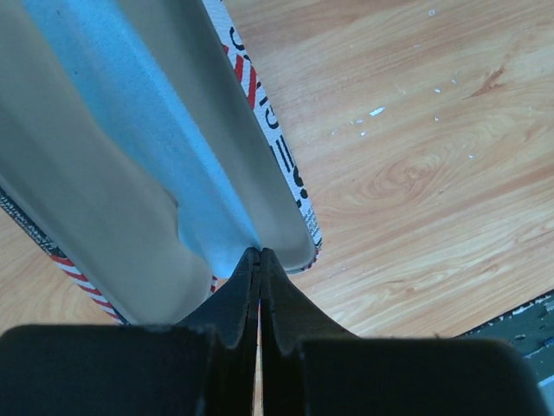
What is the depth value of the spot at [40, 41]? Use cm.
Maybe 13 cm.
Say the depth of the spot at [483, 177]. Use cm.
It's roughly 25 cm from the lens.
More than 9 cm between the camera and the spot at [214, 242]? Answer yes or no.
yes
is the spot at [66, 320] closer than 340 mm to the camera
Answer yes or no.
yes
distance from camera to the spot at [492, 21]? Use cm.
About 20 cm.
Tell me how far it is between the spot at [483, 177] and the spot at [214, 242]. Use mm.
Roughly 186 mm.
